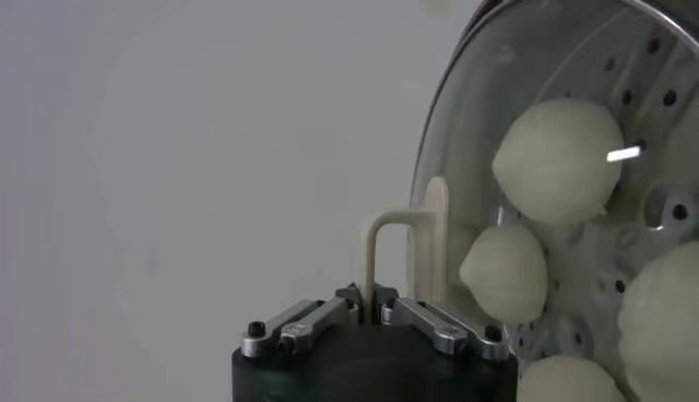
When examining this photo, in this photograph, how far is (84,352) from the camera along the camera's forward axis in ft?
1.50

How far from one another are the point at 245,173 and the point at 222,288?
0.16m

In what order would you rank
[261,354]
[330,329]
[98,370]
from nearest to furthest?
1. [261,354]
2. [330,329]
3. [98,370]

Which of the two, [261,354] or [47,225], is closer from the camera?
[261,354]

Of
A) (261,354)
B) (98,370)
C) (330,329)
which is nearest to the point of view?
(261,354)

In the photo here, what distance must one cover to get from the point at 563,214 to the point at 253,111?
0.41 m

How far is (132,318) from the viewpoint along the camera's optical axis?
1.526 ft

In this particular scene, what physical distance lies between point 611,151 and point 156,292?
0.50 meters

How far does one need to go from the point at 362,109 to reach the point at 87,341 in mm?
472

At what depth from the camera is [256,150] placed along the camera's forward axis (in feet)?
1.60

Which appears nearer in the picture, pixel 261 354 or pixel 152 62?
pixel 261 354

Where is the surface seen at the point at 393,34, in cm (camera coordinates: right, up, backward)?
(6.0, 23.9, -50.9)

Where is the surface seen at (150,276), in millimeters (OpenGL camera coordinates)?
(-265, -98, -470)

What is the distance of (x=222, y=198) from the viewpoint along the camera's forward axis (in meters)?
0.48

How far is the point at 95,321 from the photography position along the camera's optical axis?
0.46 m

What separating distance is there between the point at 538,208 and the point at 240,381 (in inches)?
6.62

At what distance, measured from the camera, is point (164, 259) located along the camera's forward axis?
1.552 feet

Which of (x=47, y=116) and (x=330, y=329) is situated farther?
(x=47, y=116)

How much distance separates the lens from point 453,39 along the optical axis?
1.678 feet

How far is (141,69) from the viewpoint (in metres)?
0.49

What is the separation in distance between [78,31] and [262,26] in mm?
249

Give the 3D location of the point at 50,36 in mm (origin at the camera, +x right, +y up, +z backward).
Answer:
(-406, 224, -481)

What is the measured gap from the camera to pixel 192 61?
1.611ft
